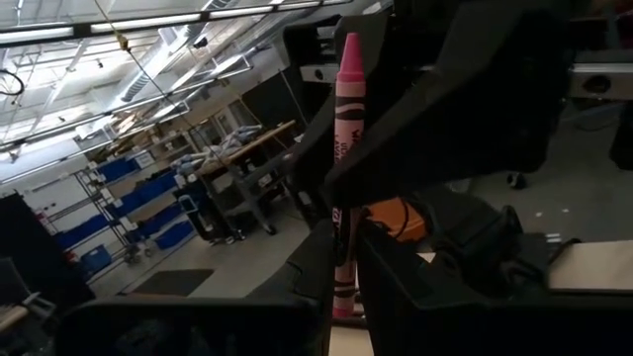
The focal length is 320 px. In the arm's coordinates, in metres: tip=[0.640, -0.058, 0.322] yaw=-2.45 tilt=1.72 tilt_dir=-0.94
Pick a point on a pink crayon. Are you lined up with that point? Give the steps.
Pink crayon: pixel (350, 78)
Going straight down, the gripper lands at: (348, 236)
Offset right in the picture ~ 0.019 m
Offset up in the picture ~ -0.010 m (measured in the arm's xy plane; from this camera angle, the point appears above the landing spot)
Picture right, in the arm's axes = (cos(yaw), sin(yaw)) = (cos(-2.45), sin(-2.45)) = (-0.770, -0.638)
Picture up, in the arm's axes = (-sin(yaw), cos(yaw)) = (0.638, -0.770)
Move = offset right * picture right + offset up * picture up = 0.019 * (-0.770, -0.638) + (-0.010) * (0.638, -0.770) = (-0.021, -0.004) m
Target = tip + move = (0.640, -0.058) + (-0.021, -0.004) = (0.619, -0.062) m
Length of the move = sqrt((-0.021)**2 + (-0.004)**2) = 0.021 m
Lined up (within 0.02 m)? 0.021 >= 0.02, so no
